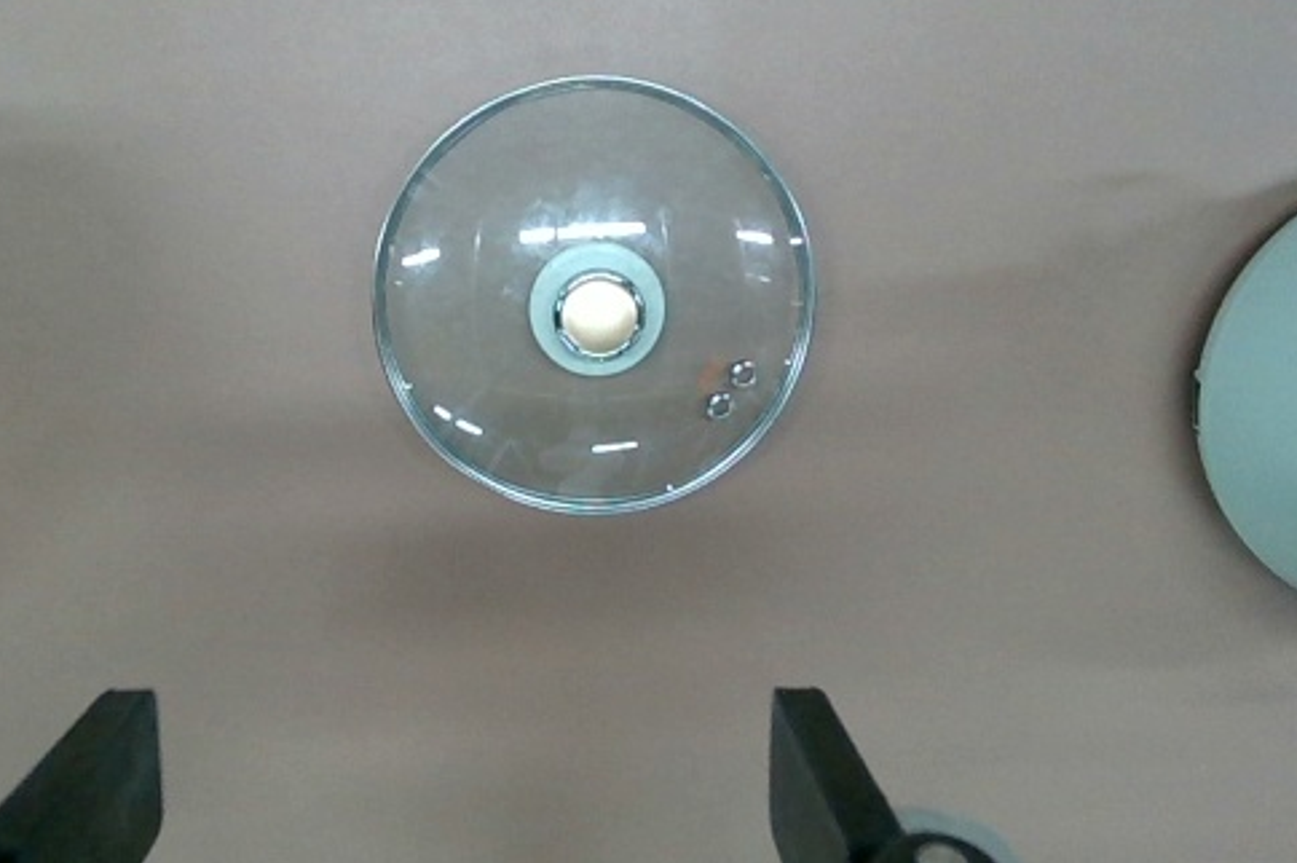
### Would you mind estimating how wide the lid at (598,288) is? Answer in centimetres.
23.7 cm.

### The lid at (598,288) is how far from the camera? Answer in centimetres.
52.3 cm.

